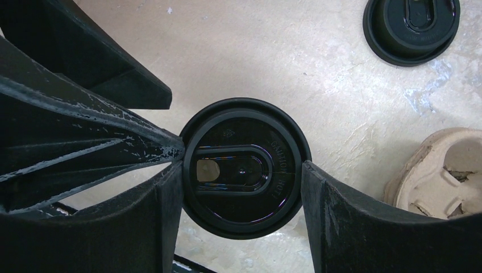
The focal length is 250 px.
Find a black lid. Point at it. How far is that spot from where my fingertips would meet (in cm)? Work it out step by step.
Where the fingertips would meet: pixel (242, 165), depth ≈ 15.0 cm
Black lid: pixel (248, 150), depth ≈ 14.4 cm
Forward = object depth − fingertip depth = 14.4 − 15.0 = -0.6 cm
Right of the fingertips ≈ 0.3 cm
Down from the fingertips ≈ -0.9 cm
Straight-line distance = √(forward² + right² + down²) = √((-0.6)² + 0.3² + (-0.9)²) = 1.1 cm
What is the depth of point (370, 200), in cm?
8.8
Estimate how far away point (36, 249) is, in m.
0.046
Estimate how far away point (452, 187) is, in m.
0.229
